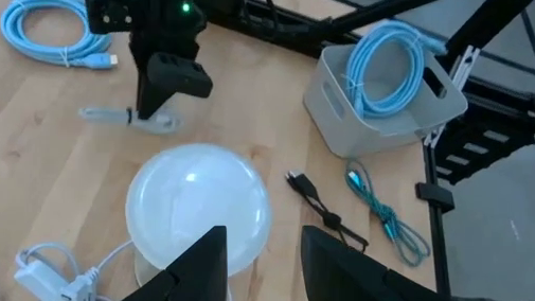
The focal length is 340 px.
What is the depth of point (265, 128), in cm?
47.8
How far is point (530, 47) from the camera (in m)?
2.60
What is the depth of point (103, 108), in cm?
43.1
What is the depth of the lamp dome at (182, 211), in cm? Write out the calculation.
Physical size ≈ 9.3 cm
Edge pixels: (126, 216), (269, 205)
Size in the image = √((269 − 126)² + (216 − 205)²) = 143 px
Depth = focal length × physical size ÷ size in the image = 340 × 9.3 ÷ 143 = 22.1 cm
